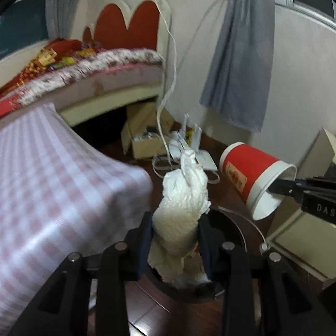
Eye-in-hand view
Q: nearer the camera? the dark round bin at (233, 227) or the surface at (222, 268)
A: The surface at (222, 268).
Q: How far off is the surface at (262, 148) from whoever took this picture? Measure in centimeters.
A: 71.0 centimeters.
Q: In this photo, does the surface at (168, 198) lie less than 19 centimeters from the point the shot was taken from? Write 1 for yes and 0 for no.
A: 1
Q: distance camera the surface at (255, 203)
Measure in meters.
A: 0.126 meters.
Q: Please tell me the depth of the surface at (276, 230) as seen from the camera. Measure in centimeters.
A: 45.2 centimeters.
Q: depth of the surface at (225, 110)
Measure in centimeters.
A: 59.2 centimeters.
